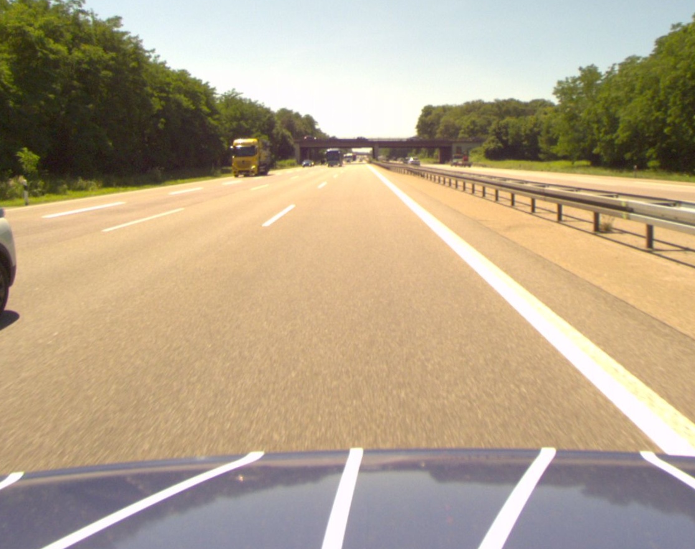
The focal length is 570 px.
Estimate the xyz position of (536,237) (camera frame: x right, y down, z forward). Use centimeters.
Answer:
(366, -77, 1093)

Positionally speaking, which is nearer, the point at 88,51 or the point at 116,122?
the point at 88,51

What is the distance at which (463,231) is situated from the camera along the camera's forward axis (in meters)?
11.9

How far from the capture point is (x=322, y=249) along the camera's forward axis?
34.4 ft

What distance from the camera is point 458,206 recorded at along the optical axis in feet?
56.5

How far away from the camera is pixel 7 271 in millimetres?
6077

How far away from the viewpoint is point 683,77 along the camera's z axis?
45185 millimetres

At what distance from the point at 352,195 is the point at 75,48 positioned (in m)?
28.4

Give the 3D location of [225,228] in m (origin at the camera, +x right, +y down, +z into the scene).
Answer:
(-2.98, -1.20, 14.03)

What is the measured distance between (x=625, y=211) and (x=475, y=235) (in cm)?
326

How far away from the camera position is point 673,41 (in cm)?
4239

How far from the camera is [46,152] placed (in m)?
36.8

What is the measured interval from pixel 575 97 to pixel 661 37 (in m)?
28.2

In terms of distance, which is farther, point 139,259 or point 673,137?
point 673,137

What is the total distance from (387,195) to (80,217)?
11.3m

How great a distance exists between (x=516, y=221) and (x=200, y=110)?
58738 millimetres

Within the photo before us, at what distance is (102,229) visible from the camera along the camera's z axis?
48.5ft

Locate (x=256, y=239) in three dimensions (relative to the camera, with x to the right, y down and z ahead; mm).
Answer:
(-1882, -810, 12004)

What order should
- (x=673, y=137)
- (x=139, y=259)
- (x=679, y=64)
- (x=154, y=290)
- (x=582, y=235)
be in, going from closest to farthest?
(x=154, y=290)
(x=139, y=259)
(x=582, y=235)
(x=679, y=64)
(x=673, y=137)

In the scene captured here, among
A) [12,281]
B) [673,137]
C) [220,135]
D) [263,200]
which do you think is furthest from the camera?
[220,135]

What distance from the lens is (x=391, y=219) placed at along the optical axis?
48.0 ft

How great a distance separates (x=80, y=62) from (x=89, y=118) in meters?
4.61

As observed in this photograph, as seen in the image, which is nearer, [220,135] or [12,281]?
[12,281]
